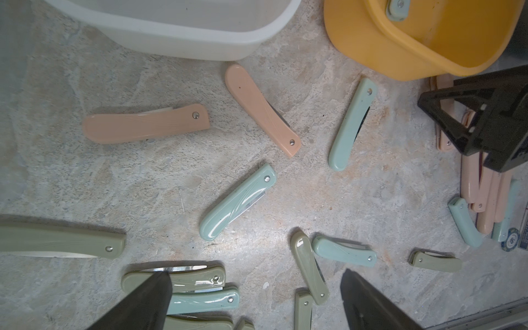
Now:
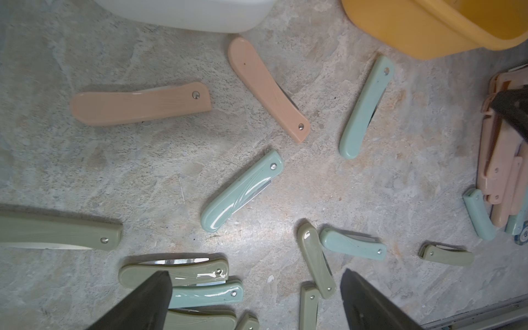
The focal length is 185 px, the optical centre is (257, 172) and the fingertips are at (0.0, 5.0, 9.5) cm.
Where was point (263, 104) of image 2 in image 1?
[257, 122]
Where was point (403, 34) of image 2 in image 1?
[381, 60]
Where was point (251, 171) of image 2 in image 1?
[247, 183]
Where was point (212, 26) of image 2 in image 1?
[211, 56]
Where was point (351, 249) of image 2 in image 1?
[342, 256]
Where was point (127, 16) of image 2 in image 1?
[135, 49]
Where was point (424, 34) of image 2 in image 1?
[399, 61]
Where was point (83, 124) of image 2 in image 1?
[93, 142]
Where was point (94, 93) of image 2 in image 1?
[104, 114]
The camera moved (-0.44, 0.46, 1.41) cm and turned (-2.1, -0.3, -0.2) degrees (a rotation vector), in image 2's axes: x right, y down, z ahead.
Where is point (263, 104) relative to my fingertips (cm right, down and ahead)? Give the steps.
Same point in image 1: (257, 122)
Lens distortion: small, but non-square pixels can throw off triangulation
Depth ~ 16.5 cm
Right of the camera ~ 0.5 cm
Down from the camera ~ -5.7 cm
From the fingertips = (right, down, depth) - fingertips = (0.5, -5.7, 16.5) - (0.0, 5.0, 9.5) = (0.5, -10.7, 7.0) cm
If I closed now, would that point be between the fingertips? no
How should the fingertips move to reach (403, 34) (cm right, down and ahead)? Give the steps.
Same point in image 1: (381, 60)
Lens distortion: small
With the camera's turn undone = (381, 60) rotated by (2.1, 0.3, 0.2) degrees = (386, 51)
Parallax in x = 386 - 403 = -17 px
Pixels from centre = 386 - 257 = 129 px
Depth = (focal length * move right - pixels from centre * move ahead) / parallax = (185 * (-0.44) - 129 * 1.41) / (-17) = (-81.4 - 181.89) / (-17) = -263.29 / (-17) = 15.5 cm
Right of the camera ~ 12.2 cm
Down from the camera ~ -10.8 cm
From the fingertips = (right, down, depth) - fingertips = (12.2, -10.8, 15.5) - (0.0, 5.0, 9.5) = (12.2, -15.8, 6.0) cm
If I closed now, would that point be between the fingertips? no
